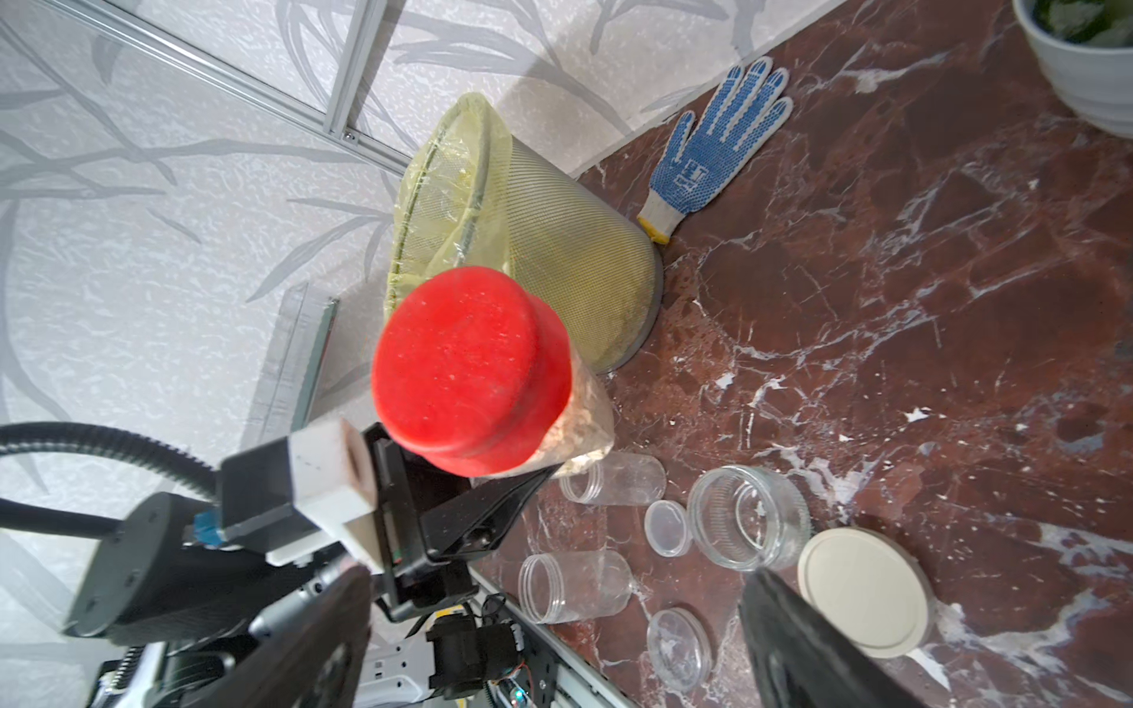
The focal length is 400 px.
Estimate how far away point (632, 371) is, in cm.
54.0
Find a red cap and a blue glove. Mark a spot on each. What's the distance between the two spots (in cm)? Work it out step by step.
Red cap: pixel (470, 382), depth ≈ 13.0 cm
Blue glove: pixel (702, 160), depth ≈ 50.8 cm
Gap across the image ≈ 32.5 cm
Depth gap = 50.8 − 13.0 = 37.8 cm
Total distance = √(gap across the image² + depth gap²) = √(32.5² + 37.8²) = 49.9 cm
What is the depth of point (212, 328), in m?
0.66
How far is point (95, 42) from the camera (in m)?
0.59
